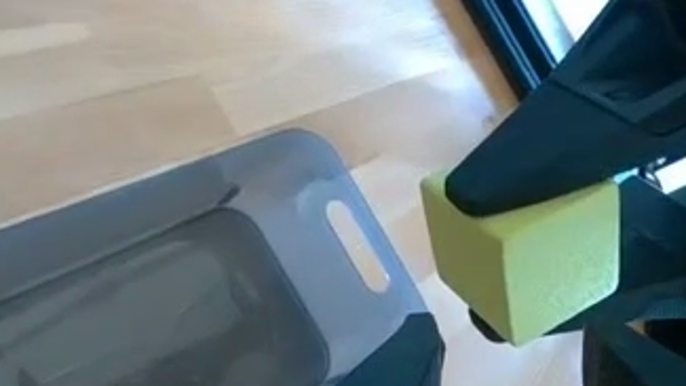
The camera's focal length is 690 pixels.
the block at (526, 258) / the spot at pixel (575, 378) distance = 0.480m
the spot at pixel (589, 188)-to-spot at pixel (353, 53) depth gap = 0.410m
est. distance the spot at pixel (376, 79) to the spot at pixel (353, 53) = 0.027m
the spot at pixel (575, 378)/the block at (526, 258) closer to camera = the block at (526, 258)
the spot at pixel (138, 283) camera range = 0.374m
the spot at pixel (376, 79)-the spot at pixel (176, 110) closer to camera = the spot at pixel (176, 110)
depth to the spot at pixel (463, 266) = 0.154m
